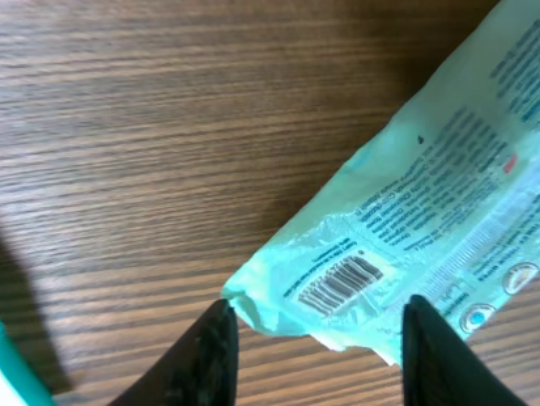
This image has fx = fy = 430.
How far must the end effector move forward until its tips are level with the small barcode, in millimeters? Leave out the unit. 26
Distance and direction, both horizontal and vertical, from the gripper's aim to the green packet @ x=534, y=132, in millimeters? Leave out the unit. Count right and down as positive. 58, -32
Is the small barcode positioned to the left or right of the gripper in this frame? right
Robot, how far forward along the gripper's axis is the green packet @ x=534, y=132 from your fingertips, in millimeters? Leave out the unit. 36
